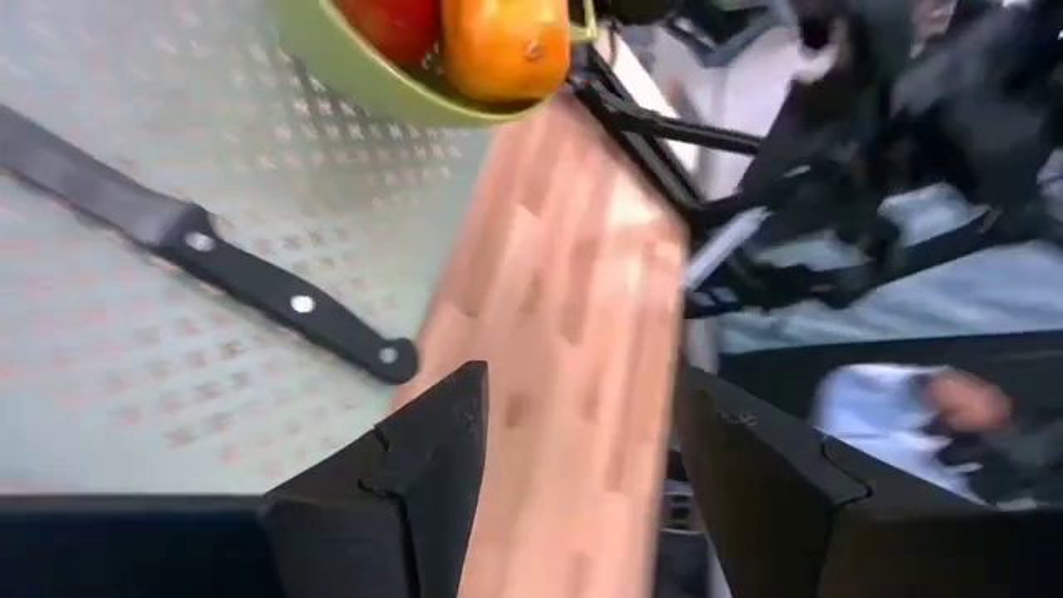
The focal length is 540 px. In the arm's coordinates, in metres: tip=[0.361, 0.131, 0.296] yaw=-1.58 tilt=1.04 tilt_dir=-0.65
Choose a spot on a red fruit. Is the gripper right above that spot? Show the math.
Red fruit: pixel (407, 40)
Where the gripper would land: (303, 459)
Error right in the image ≈ -0.017 m (as if seen from straight overhead; perspective puts the point's pixel right of the landing spot)
Error up in the image ≈ 0.141 m
Image right, in the arm's axes = (cos(yaw), sin(yaw)) = (cos(-1.58), sin(-1.58)) = (-0.009, -1.000)
Image up, in the arm's axes = (-sin(yaw), cos(yaw)) = (1.000, -0.009)
Move = error right · image right + error up · image up = -0.017 · (-0.009, -1.000) + 0.141 · (1.000, -0.009) = (0.141, 0.016) m
New position = tip + move = (0.361, 0.131) + (0.141, 0.016) = (0.502, 0.147) m
Length of the move = √(0.141² + 0.016²) = 0.142 m
Lined up (within 0.02 m)? 0.142 ≥ 0.02, so no
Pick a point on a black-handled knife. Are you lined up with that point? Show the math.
Black-handled knife: pixel (160, 221)
Where the gripper would land: (303, 459)
Error right in the image ≈ -0.066 m
Error up in the image ≈ 0.069 m
Image right, in the arm's axes = (cos(yaw), sin(yaw)) = (cos(-1.58), sin(-1.58)) = (-0.009, -1.000)
Image up, in the arm's axes = (-sin(yaw), cos(yaw)) = (1.000, -0.009)
Move = error right · image right + error up · image up = -0.066 · (-0.009, -1.000) + 0.069 · (1.000, -0.009) = (0.070, 0.065) m
New position = tip + move = (0.361, 0.131) + (0.070, 0.065) = (0.431, 0.196) m
Length of the move = √(0.070² + 0.065²) = 0.096 m
Lined up (within 0.02 m)? 0.096 ≥ 0.02, so no
